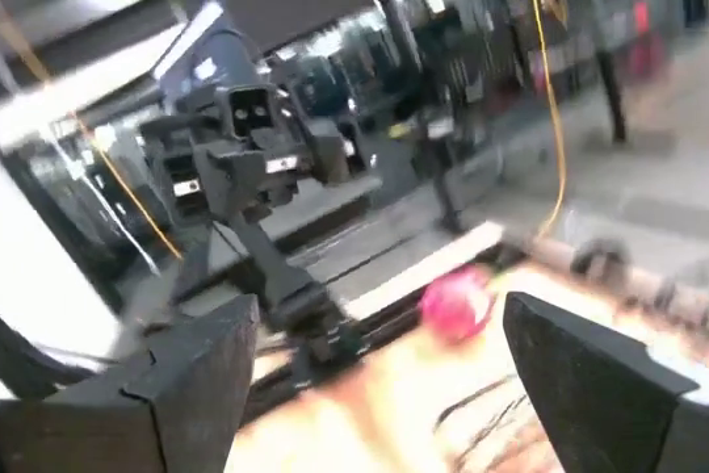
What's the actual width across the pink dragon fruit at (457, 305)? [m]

0.102m

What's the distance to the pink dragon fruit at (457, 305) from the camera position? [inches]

22.0in

